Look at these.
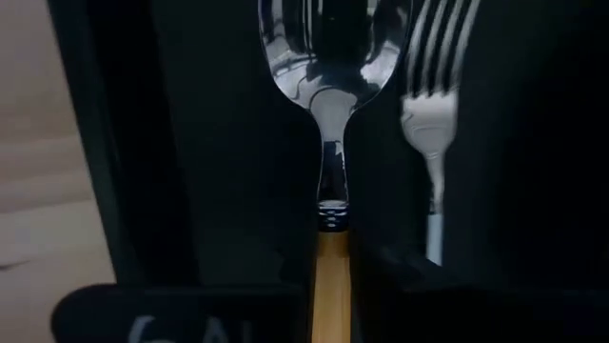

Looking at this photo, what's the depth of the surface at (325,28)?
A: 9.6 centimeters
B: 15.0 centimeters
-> A: 9.6 centimeters
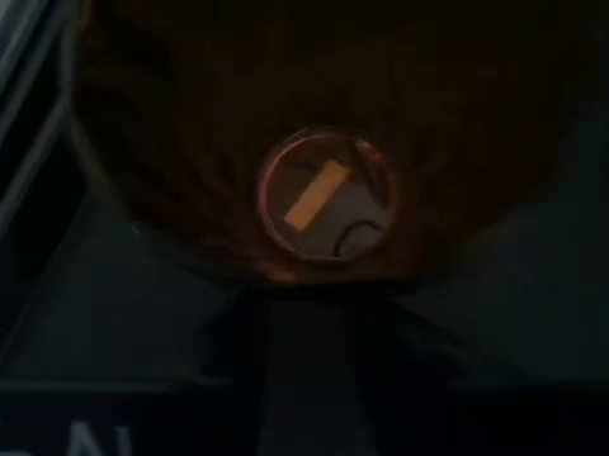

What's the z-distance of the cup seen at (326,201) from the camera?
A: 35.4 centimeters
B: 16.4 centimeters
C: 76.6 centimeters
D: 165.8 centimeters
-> B: 16.4 centimeters
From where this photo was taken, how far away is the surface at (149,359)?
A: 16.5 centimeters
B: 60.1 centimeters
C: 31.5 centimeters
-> A: 16.5 centimeters
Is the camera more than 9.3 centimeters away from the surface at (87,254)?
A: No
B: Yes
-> B: Yes
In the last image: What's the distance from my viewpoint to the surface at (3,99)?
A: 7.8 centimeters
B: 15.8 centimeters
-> B: 15.8 centimeters
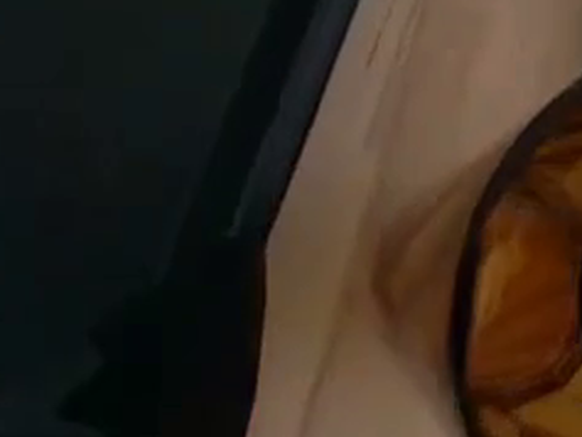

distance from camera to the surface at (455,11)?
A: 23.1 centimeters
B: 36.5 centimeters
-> A: 23.1 centimeters
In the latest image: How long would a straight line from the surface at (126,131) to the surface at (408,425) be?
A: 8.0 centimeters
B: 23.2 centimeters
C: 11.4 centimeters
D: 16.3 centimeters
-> C: 11.4 centimeters
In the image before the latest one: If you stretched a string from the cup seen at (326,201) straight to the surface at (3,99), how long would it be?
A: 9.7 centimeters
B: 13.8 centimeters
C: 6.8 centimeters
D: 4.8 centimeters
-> B: 13.8 centimeters
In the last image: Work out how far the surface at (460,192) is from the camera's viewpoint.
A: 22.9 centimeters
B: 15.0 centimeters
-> A: 22.9 centimeters
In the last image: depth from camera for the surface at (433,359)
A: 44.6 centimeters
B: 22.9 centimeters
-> B: 22.9 centimeters
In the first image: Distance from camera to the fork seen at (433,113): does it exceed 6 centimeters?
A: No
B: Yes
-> B: Yes
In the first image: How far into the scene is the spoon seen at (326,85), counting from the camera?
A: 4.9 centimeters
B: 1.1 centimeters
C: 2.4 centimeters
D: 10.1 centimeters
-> D: 10.1 centimeters
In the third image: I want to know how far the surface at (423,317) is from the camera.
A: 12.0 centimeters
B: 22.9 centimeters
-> B: 22.9 centimeters
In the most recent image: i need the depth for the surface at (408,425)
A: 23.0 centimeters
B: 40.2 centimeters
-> A: 23.0 centimeters
